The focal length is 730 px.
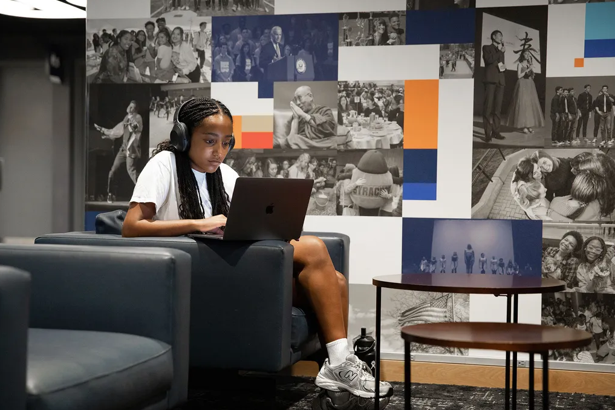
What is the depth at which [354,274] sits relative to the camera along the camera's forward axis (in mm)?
3631

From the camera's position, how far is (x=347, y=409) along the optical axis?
8.81 ft

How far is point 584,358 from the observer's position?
3403mm

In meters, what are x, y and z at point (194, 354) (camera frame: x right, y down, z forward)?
(-0.39, 0.52, 2.53)

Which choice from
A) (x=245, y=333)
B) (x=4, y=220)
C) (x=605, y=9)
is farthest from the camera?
(x=4, y=220)

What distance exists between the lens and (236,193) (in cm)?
237

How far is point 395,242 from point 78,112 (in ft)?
6.97

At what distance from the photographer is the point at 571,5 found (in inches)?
134

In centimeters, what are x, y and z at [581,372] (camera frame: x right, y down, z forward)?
(127, 78, 338)

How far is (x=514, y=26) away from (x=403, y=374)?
1.75m

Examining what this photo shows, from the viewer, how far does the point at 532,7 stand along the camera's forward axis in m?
3.44

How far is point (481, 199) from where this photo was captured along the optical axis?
3486 mm

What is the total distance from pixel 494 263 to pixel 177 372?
189 cm

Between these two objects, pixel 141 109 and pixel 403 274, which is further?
pixel 141 109

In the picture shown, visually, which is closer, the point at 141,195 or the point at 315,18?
the point at 141,195

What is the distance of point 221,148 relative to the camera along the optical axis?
2853 millimetres

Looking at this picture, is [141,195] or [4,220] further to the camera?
[4,220]

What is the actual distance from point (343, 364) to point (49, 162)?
101 inches

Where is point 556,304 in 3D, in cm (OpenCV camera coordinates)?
(117, 47, 343)

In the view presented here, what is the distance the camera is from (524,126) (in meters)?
3.45

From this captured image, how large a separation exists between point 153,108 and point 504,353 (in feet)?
7.05

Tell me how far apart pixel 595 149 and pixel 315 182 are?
4.35ft

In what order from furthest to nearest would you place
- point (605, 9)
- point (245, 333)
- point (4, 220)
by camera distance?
point (4, 220), point (605, 9), point (245, 333)
